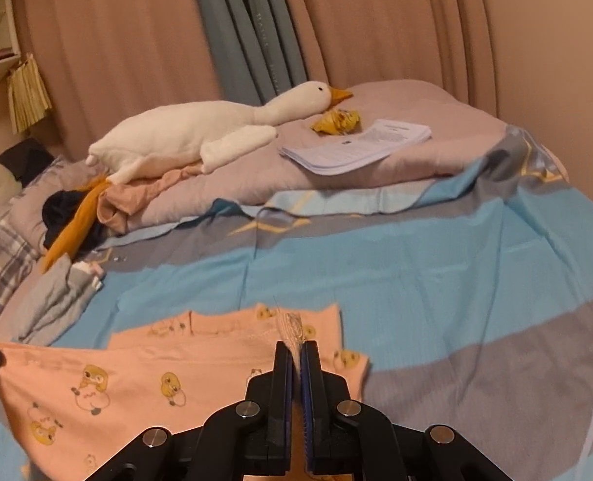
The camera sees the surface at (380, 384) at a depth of 256 millimetres.
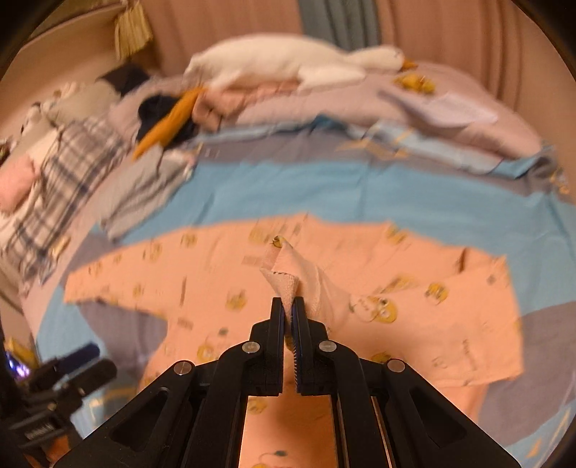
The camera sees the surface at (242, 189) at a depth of 353 millimetres.
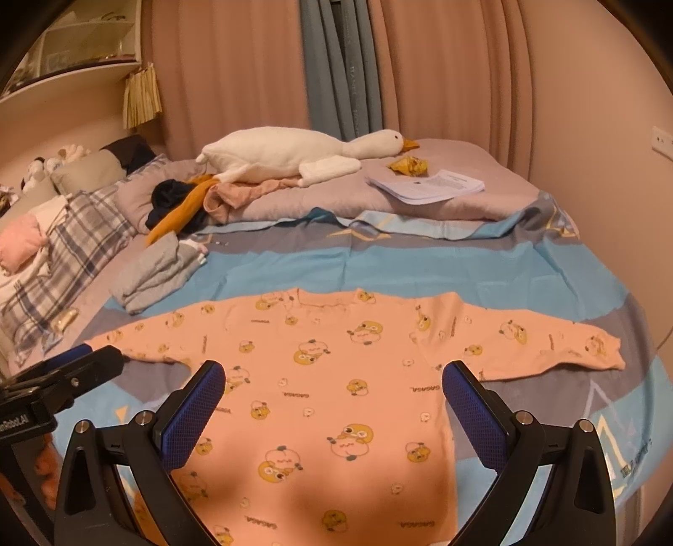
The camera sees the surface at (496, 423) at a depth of 64 millimetres.
